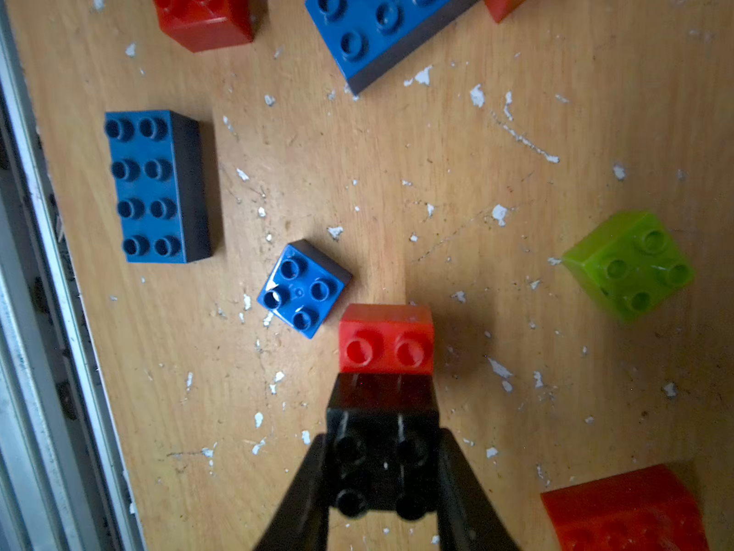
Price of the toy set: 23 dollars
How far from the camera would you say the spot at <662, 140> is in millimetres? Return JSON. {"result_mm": 127}
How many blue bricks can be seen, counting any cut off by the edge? Three
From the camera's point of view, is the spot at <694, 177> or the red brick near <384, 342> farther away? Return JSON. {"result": "spot at <694, 177>"}
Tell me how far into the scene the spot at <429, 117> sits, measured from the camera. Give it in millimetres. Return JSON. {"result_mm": 136}
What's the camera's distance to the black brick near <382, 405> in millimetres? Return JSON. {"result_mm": 85}
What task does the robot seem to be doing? Stacking or assembling toy bricks
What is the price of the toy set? 23 dollars
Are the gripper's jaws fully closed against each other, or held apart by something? The gripper is held partly open, closed around a block.
